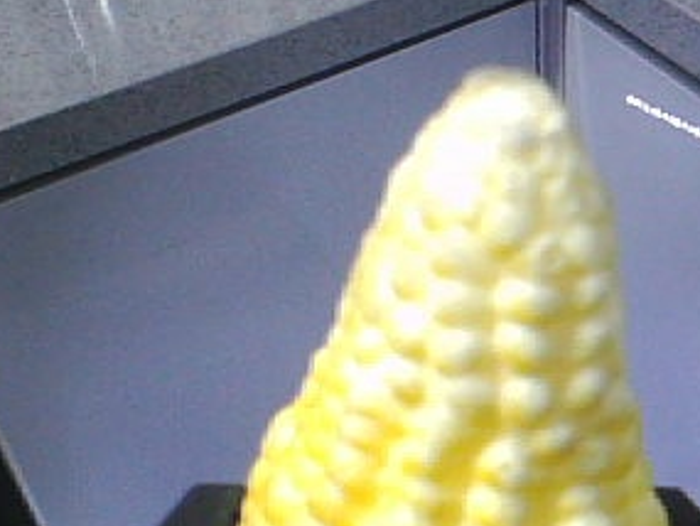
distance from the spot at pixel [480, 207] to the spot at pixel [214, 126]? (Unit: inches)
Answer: 29.2 in
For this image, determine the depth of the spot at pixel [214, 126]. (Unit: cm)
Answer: 81.8 cm
